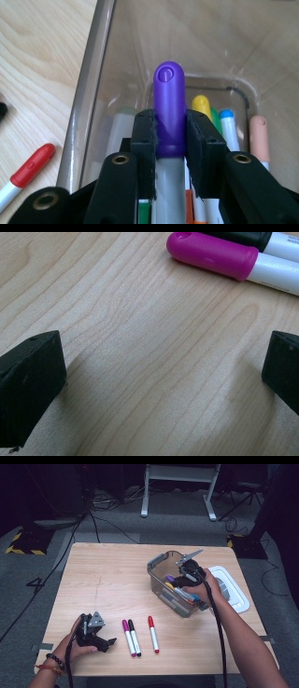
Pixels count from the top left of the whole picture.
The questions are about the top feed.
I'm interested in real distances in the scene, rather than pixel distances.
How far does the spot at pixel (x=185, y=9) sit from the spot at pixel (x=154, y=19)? Just about 4.3 cm.
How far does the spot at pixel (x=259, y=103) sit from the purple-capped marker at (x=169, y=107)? Just about 16.0 cm.
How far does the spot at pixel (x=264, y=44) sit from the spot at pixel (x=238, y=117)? Just about 10.3 cm.
